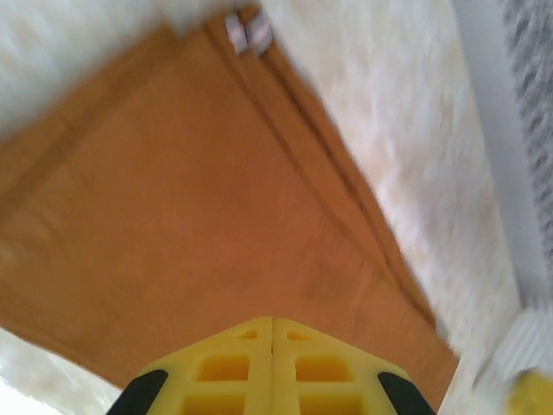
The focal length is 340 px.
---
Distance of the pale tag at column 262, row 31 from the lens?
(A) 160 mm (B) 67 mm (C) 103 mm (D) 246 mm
D
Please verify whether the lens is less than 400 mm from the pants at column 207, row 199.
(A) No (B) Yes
B
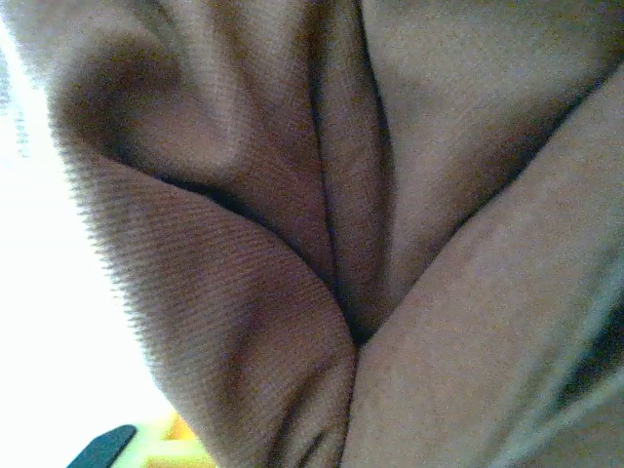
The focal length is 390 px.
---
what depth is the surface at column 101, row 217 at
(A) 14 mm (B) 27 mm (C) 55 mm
C
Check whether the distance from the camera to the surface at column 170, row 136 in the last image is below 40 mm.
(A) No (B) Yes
A
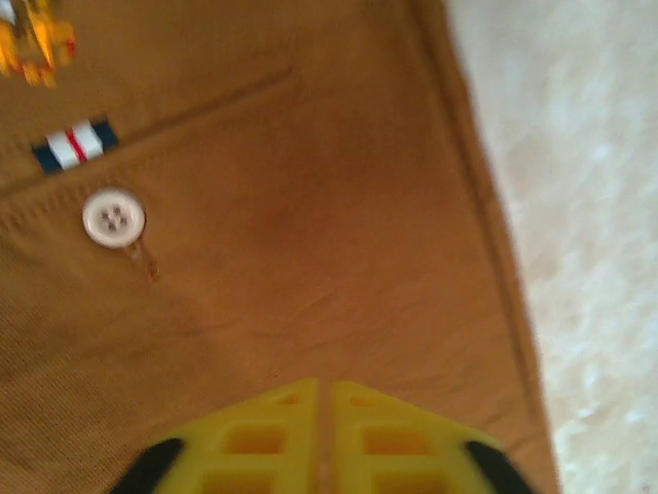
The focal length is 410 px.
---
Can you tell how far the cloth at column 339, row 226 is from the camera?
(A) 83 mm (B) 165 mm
B
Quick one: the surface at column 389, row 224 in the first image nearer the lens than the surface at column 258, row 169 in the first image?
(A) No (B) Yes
A
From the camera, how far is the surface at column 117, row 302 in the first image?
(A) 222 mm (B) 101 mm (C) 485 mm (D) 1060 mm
A
